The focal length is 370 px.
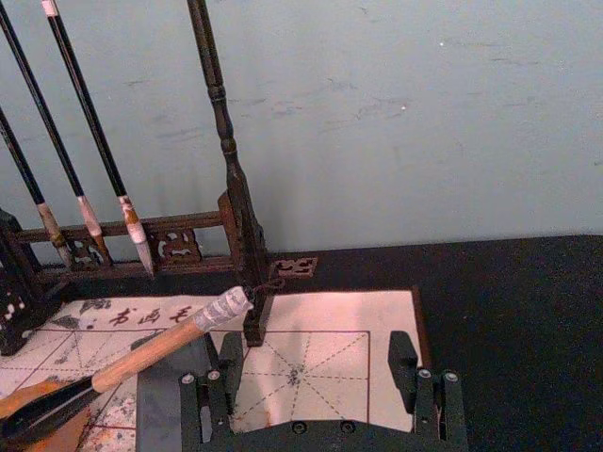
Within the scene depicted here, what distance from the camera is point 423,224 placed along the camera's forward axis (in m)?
0.418

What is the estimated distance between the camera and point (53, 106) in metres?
0.425

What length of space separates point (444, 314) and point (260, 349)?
159 millimetres

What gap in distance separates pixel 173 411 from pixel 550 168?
395mm

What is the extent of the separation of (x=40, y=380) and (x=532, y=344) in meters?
0.407

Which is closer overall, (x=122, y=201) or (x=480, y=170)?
(x=122, y=201)

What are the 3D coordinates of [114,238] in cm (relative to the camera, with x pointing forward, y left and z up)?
(50.0, 25.0, -1.7)

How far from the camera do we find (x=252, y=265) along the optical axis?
327 millimetres

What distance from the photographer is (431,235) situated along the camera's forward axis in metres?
0.423

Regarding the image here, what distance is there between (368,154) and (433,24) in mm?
132

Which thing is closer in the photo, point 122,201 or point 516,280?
point 122,201

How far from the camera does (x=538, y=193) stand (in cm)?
38.1

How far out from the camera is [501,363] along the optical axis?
0.264 meters

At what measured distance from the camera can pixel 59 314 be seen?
1.341 feet

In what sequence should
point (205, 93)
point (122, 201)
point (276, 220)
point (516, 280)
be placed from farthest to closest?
point (276, 220) → point (205, 93) → point (516, 280) → point (122, 201)

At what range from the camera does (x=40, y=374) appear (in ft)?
1.086

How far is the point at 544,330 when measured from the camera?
0.283m

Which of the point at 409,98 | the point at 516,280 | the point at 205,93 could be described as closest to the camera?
the point at 516,280

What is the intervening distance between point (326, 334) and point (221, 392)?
0.197 meters

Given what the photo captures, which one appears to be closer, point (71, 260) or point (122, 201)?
point (122, 201)

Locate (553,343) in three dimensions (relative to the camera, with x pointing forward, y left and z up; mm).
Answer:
(271, -188, -86)

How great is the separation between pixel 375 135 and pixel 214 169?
18.6cm

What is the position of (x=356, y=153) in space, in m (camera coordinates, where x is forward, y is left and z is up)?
(0.394, -0.061, 0.078)
